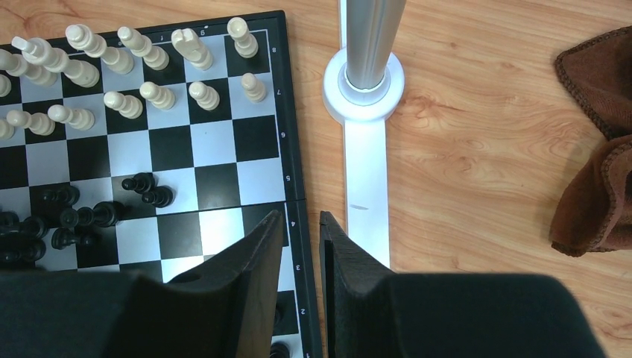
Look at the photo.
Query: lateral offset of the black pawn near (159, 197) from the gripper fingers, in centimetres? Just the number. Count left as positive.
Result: 10.1
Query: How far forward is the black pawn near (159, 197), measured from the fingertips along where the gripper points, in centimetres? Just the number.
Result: 5.1
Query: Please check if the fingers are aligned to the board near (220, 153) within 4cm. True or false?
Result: false
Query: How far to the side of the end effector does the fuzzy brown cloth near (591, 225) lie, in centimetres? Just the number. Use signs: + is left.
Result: -19.6
